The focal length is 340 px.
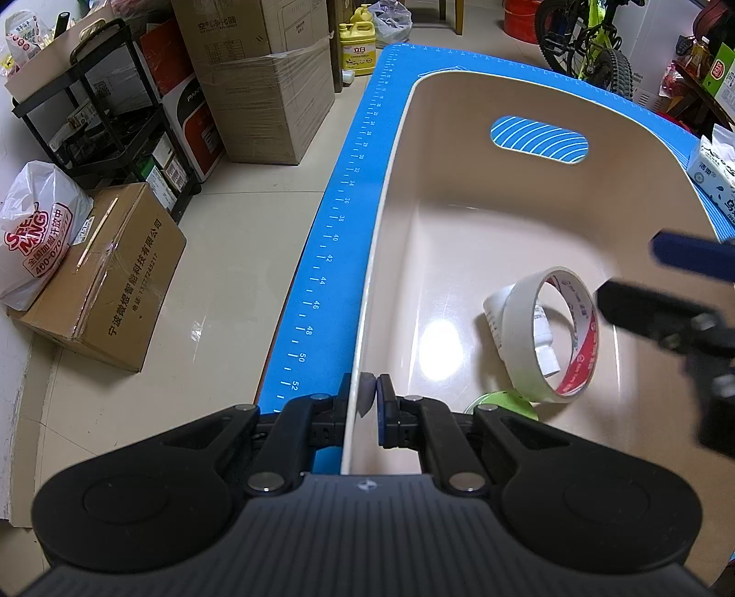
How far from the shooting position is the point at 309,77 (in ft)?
2.733

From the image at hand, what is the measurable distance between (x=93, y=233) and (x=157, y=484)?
818 mm

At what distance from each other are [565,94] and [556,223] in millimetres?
118

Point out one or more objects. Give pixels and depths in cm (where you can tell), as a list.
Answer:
- tissue pack (712, 179)
- black rack (115, 115)
- bicycle (593, 51): 57.2 cm
- white bottle (496, 301): 20.6 cm
- beige bin (460, 193): 26.7 cm

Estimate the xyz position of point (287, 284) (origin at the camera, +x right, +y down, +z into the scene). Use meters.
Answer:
(-0.186, -0.038, 0.786)

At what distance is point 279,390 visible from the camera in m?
0.215

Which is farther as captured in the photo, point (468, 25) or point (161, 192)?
point (468, 25)

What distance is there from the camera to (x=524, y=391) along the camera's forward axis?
18.2 cm

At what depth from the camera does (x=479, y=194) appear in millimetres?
266

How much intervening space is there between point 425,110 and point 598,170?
0.491 feet

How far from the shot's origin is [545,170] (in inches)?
9.17

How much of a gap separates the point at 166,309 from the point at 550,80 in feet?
3.093

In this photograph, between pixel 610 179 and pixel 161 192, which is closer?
pixel 610 179

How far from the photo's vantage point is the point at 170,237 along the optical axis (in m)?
0.762

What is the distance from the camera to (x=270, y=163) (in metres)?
0.966

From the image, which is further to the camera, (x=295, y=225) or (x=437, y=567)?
(x=295, y=225)

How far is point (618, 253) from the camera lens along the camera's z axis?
228 mm

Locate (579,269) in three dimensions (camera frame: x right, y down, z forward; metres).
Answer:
(0.177, -0.026, 0.247)
